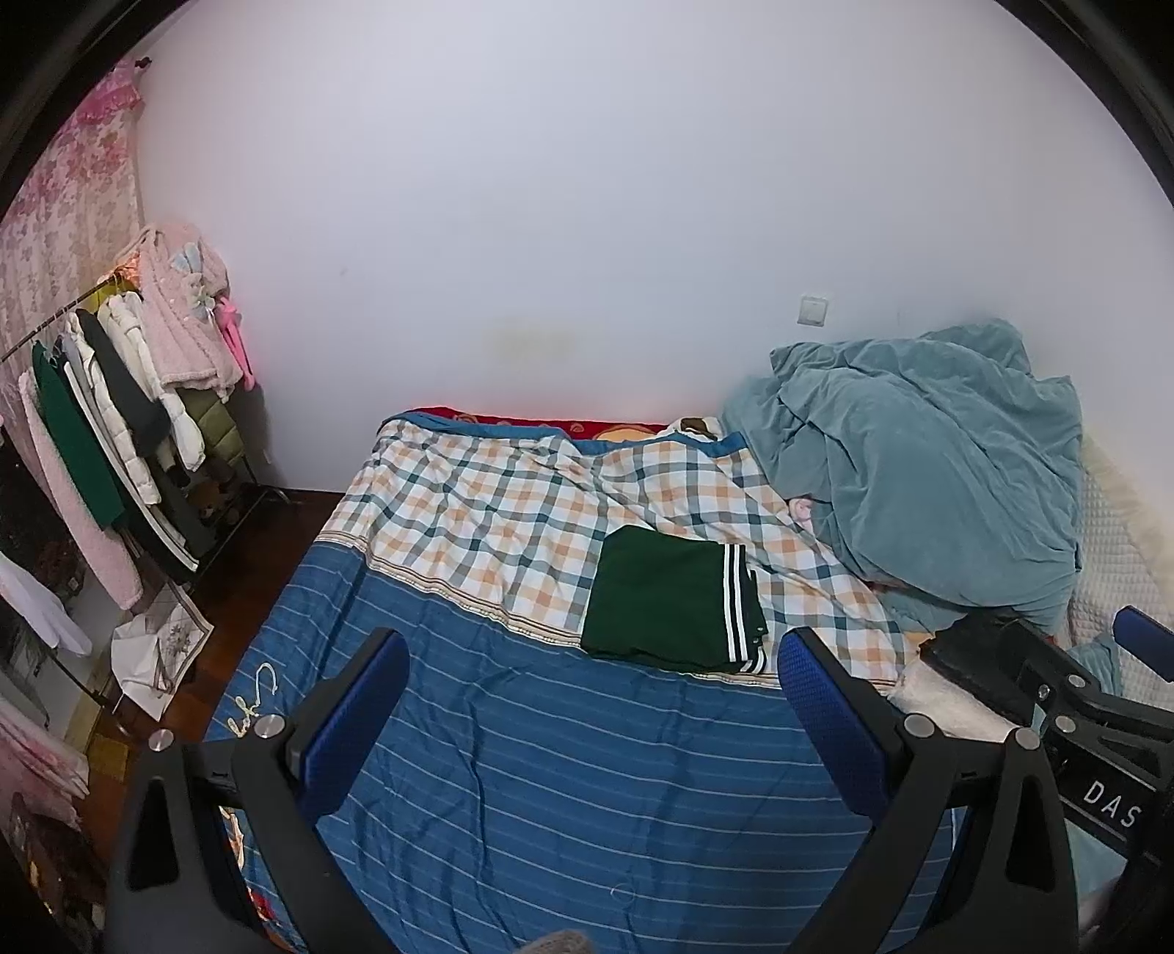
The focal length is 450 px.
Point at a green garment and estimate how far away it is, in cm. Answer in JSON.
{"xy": [665, 599], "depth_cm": 77.0}
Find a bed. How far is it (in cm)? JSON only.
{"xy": [514, 793], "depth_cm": 56.6}
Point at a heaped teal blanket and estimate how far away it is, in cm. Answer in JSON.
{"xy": [925, 470], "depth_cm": 68.2}
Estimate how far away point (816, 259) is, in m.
0.903
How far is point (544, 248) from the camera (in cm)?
101.7
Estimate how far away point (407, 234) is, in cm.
101.6
